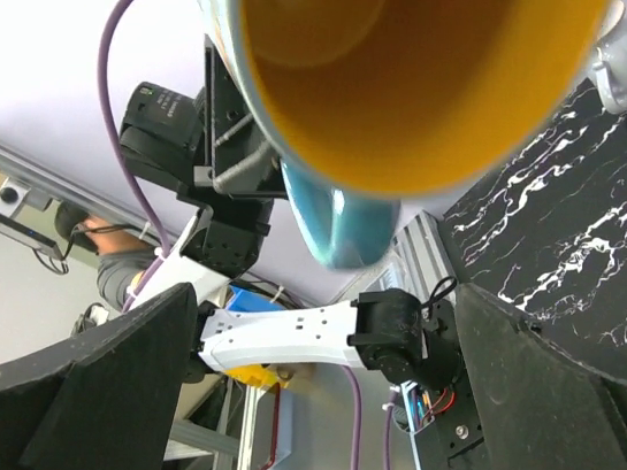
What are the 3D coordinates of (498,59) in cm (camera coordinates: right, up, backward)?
(5.3, 5.0, -12.5)

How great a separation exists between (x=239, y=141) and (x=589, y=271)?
402mm

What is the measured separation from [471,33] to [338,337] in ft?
1.294

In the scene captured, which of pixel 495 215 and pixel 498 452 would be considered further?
pixel 495 215

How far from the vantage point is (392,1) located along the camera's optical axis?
167 mm

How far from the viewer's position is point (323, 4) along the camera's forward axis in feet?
0.556

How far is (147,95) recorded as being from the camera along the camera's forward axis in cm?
30.6

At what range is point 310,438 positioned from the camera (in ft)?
2.386

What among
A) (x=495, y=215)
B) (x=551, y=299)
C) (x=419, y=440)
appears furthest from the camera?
(x=495, y=215)

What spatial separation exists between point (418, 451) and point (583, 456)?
512 mm

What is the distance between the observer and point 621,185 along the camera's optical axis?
1.539 feet

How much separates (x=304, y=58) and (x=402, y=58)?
0.137 feet

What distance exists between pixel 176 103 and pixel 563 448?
0.300m

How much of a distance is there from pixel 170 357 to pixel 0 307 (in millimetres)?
2321

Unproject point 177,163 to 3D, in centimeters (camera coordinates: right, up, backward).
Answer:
(-9.4, 5.0, -31.7)

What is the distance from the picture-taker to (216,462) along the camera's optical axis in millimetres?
2332

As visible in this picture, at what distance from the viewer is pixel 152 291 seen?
465 mm

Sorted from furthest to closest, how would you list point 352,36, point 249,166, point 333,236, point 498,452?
point 249,166 > point 352,36 > point 333,236 > point 498,452

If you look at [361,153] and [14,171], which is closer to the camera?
[361,153]

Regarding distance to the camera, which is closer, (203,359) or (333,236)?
(333,236)

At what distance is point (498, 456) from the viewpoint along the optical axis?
4.27 inches

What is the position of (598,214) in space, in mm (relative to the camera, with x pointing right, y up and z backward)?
(311, 23, -475)

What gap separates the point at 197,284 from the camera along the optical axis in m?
0.426
